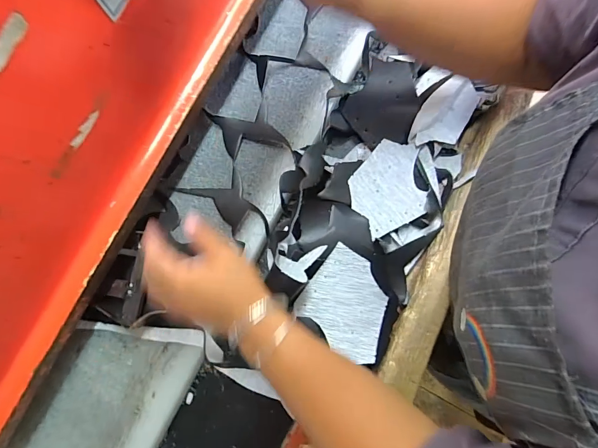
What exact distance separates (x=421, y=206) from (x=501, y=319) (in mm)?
236

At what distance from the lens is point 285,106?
0.504 metres

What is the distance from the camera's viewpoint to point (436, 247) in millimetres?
434

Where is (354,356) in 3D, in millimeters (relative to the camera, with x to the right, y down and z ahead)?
(64, 153, 416)

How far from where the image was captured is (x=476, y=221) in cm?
29.3

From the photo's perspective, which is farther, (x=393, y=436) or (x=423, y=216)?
(x=423, y=216)

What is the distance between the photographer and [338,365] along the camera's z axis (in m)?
0.324

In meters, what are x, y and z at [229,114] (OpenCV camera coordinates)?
(-0.099, -0.155, 0.510)

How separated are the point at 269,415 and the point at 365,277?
0.206m

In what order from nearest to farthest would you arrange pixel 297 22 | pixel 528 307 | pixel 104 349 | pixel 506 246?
pixel 528 307 → pixel 506 246 → pixel 104 349 → pixel 297 22

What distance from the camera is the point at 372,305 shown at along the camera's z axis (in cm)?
42.3

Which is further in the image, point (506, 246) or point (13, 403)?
point (13, 403)

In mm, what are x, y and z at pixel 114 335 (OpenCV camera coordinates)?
(-232, 140, 451)

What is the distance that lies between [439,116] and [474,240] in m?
0.257

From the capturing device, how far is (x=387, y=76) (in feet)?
1.644

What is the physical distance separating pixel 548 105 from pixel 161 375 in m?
0.476

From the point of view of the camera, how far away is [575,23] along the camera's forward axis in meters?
0.287

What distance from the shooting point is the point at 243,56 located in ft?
1.737

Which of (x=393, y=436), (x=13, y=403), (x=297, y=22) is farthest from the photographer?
(x=297, y=22)

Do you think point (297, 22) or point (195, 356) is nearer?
point (195, 356)

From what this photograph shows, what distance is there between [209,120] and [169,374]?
338 millimetres

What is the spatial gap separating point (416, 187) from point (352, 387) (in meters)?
0.263

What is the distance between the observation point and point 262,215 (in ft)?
1.543
